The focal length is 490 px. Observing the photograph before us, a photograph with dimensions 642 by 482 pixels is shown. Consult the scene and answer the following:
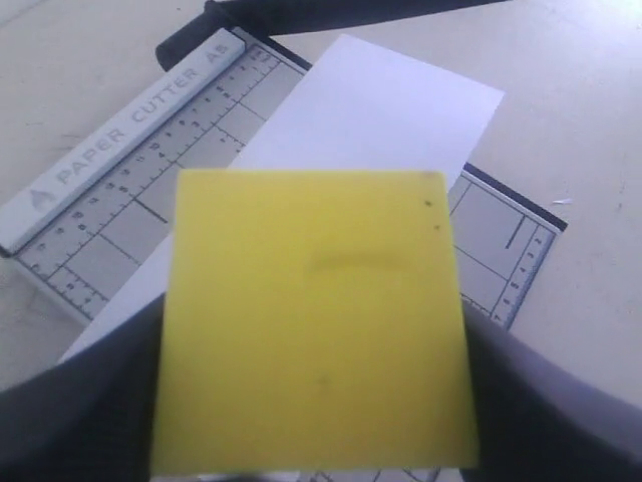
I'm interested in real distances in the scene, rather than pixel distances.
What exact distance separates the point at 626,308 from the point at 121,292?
0.882 ft

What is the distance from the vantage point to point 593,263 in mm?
293

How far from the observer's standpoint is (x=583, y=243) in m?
0.298

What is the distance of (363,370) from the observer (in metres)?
0.095

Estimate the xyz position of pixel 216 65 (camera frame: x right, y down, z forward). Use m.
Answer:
(-0.058, -0.086, 0.281)

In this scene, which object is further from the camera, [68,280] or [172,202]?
[172,202]

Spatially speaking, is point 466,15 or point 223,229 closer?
point 223,229

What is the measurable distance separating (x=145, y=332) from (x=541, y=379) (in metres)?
0.069

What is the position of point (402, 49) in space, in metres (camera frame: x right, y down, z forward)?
(0.060, -0.122, 0.359)

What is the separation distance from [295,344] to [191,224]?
34mm

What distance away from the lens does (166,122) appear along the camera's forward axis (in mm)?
267

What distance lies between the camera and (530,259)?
253 millimetres

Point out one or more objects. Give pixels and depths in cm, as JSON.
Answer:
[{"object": "paper", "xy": [371, 111], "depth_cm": 28.5}, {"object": "yellow cube", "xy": [313, 316], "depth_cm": 9.9}]

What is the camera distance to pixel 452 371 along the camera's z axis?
9.6 cm

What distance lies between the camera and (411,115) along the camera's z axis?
286mm

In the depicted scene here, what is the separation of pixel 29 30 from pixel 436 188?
337 mm

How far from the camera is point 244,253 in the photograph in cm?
10.3

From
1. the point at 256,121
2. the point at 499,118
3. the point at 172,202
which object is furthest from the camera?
the point at 499,118
